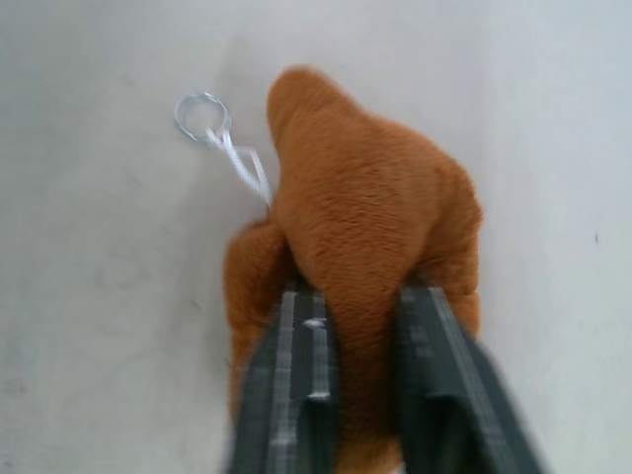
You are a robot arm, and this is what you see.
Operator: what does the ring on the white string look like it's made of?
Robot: shiny metal
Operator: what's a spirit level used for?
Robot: it's used to check whether a surface is perfectly horizontal or vertical.
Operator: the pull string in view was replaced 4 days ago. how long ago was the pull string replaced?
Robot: 4 days ago
Operator: Which of the spot at (136,290) and the spot at (482,20) is the camera farther from?
Robot: the spot at (482,20)
Operator: How far is the spot at (153,455) from where the picture was taken? Roughly is fine. Say it as you would aloud.
Robot: ninety-eight millimetres
Operator: how far away is the orange-brown plush toy at (364,257) from the camera in this shot
Roughly is fine. Say it as you would aloud.
Robot: seventy-five millimetres
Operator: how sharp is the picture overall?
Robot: it's fairly soft and blurry, especially around the gripper at the bottom.
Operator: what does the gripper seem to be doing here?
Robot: grasping a soft toy
Operator: Could you tell me how far apart the orange-brown plush toy at (364,257) and the spot at (437,220) really are? Roughly is fine. Say it as you would aloud.
Robot: twenty-five millimetres
